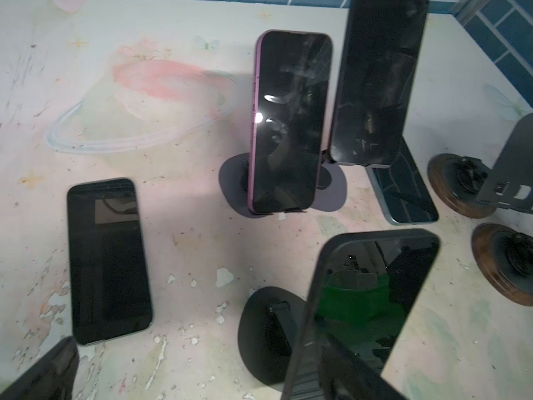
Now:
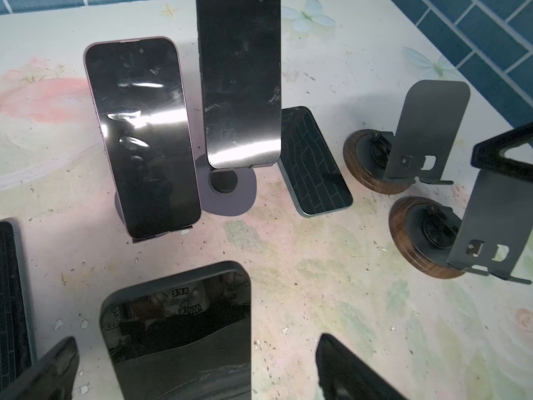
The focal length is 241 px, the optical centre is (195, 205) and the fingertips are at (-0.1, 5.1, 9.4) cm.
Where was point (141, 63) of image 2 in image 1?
[302, 54]
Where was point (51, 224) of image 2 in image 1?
[162, 189]
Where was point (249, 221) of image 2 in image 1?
[340, 219]
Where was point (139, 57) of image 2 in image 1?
[302, 48]
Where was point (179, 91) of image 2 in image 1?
[325, 85]
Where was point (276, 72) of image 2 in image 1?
[409, 82]
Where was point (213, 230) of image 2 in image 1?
[307, 221]
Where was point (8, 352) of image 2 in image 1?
[134, 293]
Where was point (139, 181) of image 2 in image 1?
[273, 160]
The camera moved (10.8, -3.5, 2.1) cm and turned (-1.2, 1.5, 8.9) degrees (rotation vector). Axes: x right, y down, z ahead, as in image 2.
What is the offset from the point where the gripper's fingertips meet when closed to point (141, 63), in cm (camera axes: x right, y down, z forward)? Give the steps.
In image 1: (302, 54)
Lens distortion: small
Without the rotation = (302, 54) rotated by (1.2, -1.5, -8.9) degrees = (271, 34)
Shift in x = 271 - 141 = 130 px
Pixels from centre = 271 - 195 = 76 px
Depth = (focal length · move right - pixels from centre · move ahead) / shift = (241 · 10.8 - 76 · 2.1) / 130 = (2602.8 - 159.6) / 130 = 2443.2 / 130 = 18.8 cm
Right of the camera ≈ -4.2 cm
Down from the camera ≈ -10.3 cm
Offset = (right, down, depth) - fingertips = (-4.2, -10.3, 18.8) - (-0.1, 5.1, 9.4) = (-4.1, -15.4, 9.4) cm
Would the fingertips close on that exact spot? no
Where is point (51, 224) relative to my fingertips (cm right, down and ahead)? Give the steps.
In image 1: (162, 189)
Lens distortion: small
Without the rotation = (162, 189) rotated by (1.2, -1.5, -8.9) degrees = (153, 190)
Shift in x = 153 - 51 = 102 px
Pixels from centre = 153 - 195 = -42 px
Depth = (focal length · move right - pixels from centre · move ahead) / shift = (241 · 10.8 - (-42) · 2.1) / 102 = (2602.8 - (-88.2)) / 102 = 2691 / 102 = 26.4 cm
Right of the camera ≈ -15.7 cm
Down from the camera ≈ 1.8 cm
Offset = (right, down, depth) - fingertips = (-15.7, 1.8, 26.4) - (-0.1, 5.1, 9.4) = (-15.6, -3.3, 17.0) cm
Would the fingertips close on that exact spot? no
